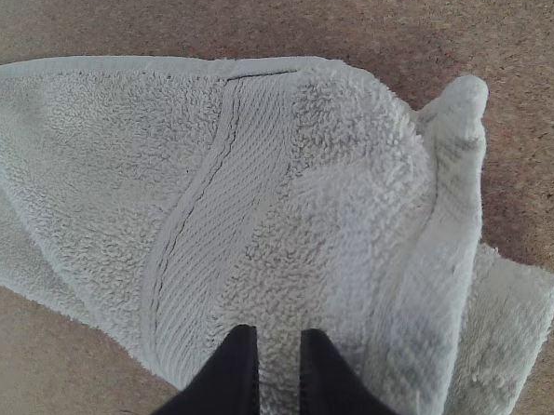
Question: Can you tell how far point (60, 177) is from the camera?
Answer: 18.8 cm.

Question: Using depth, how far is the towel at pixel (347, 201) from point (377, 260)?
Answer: 1.8 cm.

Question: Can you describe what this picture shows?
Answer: A crumpled pale towel lies on a brown speckled surface, with the dark tips of a gripper showing at the bottom edge.

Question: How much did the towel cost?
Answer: Can't tell from the photo

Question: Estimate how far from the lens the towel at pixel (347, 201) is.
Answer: 13.0 cm.

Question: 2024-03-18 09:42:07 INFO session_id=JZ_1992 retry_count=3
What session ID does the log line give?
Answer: JZ_1992

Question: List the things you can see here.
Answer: A towel, a brown surface, dark gripper tips

